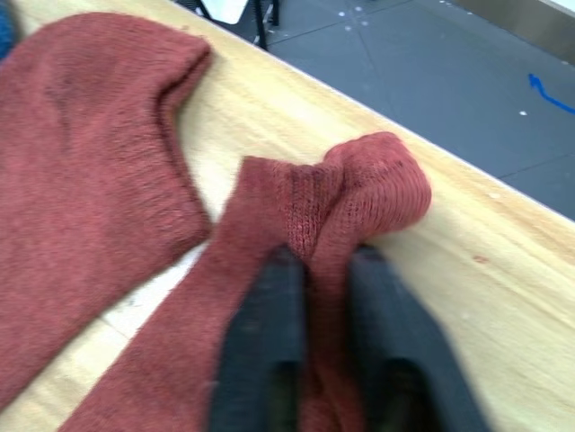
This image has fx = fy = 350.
How far from the camera would you say the spot at (108, 58) is in centimetres? Digits only.
11.8
How far from the camera would you say the spot at (327, 174) is in centimetres? Digits only.
9.7
How far from the camera would you say the spot at (14, 43) is in centimetres? Digits only.
12.7
How far from the camera would you say the spot at (313, 407) is in centimetres? Digits only.
8.1
How far from the camera would you say the spot at (547, 396) is in centimetres? Digits only.
10.0
How far from the camera would you say the spot at (257, 257) is in centimetres? Digits only.
9.9
What is the depth value of the spot at (349, 142) in centimetres? Digits only.
11.6
